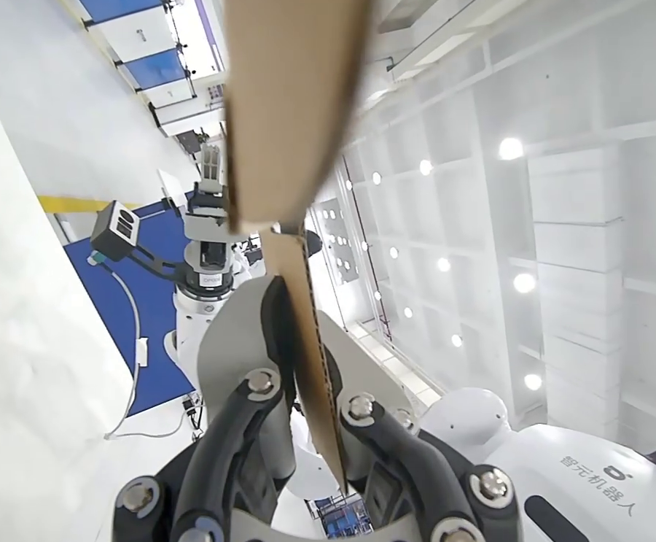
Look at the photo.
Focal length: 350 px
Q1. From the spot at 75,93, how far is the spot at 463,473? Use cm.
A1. about 402.7 cm

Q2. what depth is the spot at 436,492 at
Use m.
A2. about 0.063 m

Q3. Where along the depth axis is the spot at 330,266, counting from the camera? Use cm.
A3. about 746.8 cm

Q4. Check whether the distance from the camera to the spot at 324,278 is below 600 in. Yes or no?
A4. yes

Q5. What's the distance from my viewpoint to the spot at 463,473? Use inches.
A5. about 2.9 in

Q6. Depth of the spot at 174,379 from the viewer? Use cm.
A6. about 118.4 cm

